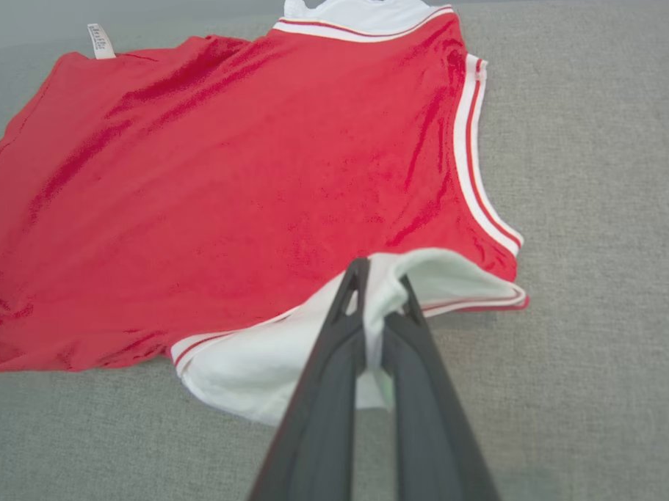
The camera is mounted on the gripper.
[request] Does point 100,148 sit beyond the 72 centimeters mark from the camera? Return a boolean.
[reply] False
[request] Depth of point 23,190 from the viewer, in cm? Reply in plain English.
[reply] The distance from the camera to point 23,190 is 32 centimeters.
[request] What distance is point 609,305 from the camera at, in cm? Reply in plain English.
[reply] In camera coordinates, point 609,305 has a depth of 18 centimeters.
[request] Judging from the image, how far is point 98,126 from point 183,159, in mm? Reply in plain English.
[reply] Measured point to point, point 98,126 and point 183,159 are 96 millimeters apart.
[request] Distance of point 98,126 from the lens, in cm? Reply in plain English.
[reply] The z-distance from the camera to point 98,126 is 32 centimeters.
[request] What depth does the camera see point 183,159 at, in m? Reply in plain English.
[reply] In this image, the depth of point 183,159 is roughly 0.29 meters.
